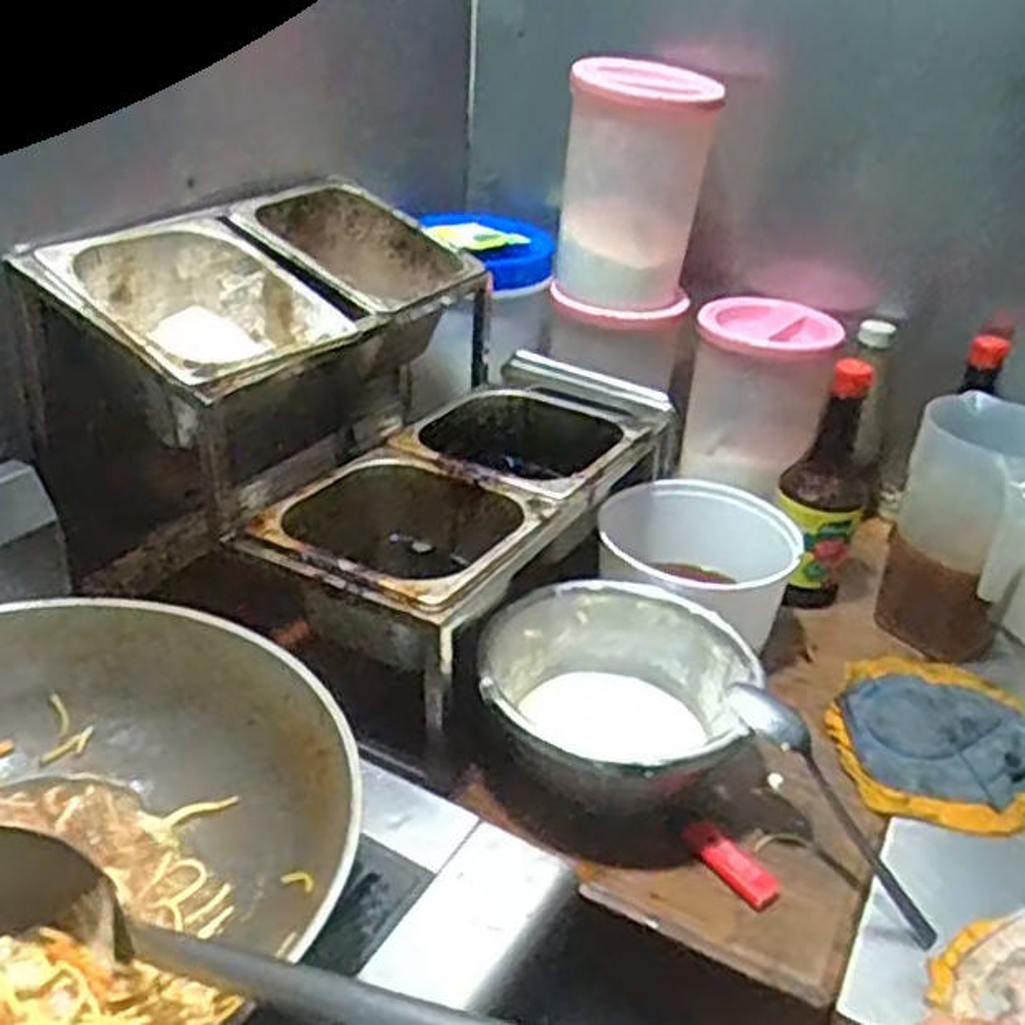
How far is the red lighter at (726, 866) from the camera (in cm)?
65.1
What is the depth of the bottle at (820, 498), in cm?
87.8
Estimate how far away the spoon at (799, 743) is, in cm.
64.2
